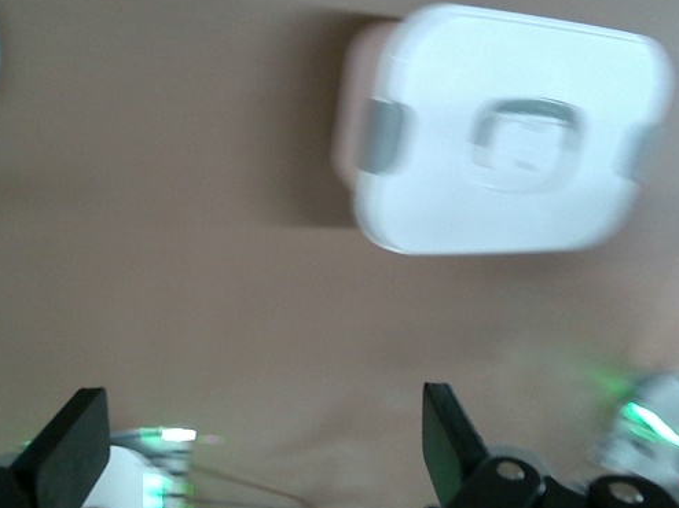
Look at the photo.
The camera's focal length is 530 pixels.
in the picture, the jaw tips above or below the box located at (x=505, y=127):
Below
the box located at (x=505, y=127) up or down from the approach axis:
Up
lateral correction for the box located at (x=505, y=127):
Right
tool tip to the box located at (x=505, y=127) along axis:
14.1 inches
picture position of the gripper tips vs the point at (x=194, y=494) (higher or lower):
Higher
